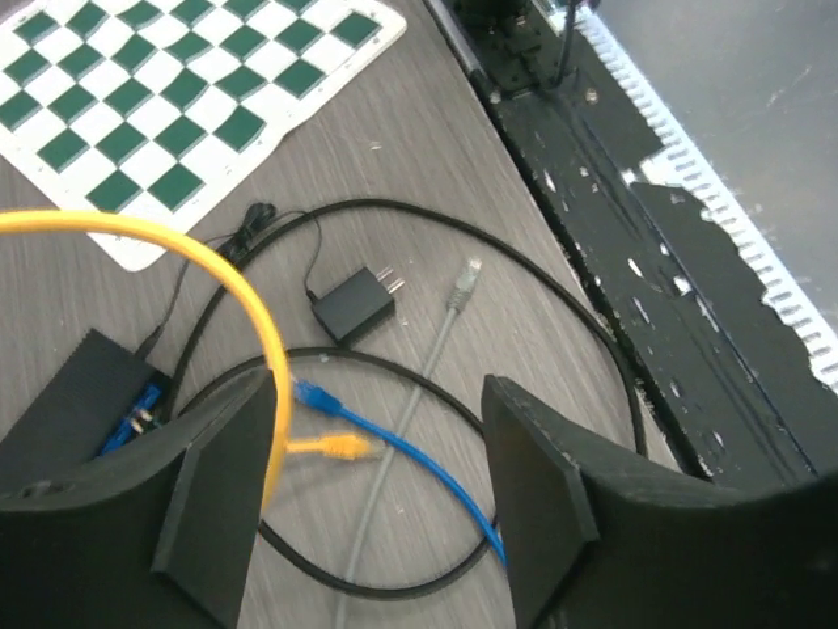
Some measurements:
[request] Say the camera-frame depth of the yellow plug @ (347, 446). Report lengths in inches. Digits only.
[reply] 14.5
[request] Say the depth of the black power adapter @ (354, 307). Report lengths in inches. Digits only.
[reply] 15.3
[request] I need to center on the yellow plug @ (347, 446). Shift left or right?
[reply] left
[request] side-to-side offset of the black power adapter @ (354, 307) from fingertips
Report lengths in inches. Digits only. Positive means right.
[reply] -0.7
